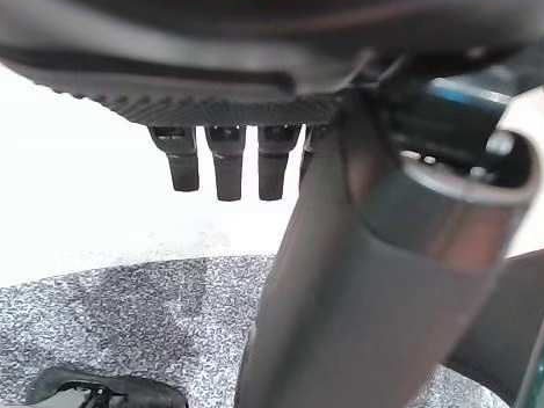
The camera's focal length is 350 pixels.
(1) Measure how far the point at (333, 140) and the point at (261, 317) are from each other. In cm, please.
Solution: 4.1 centimeters.
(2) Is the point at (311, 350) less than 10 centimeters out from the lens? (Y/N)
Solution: Y.
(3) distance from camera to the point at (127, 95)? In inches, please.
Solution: 2.4 inches.
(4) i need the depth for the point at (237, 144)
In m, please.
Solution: 0.152 meters.
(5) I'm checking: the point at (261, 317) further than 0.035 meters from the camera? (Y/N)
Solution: Y.
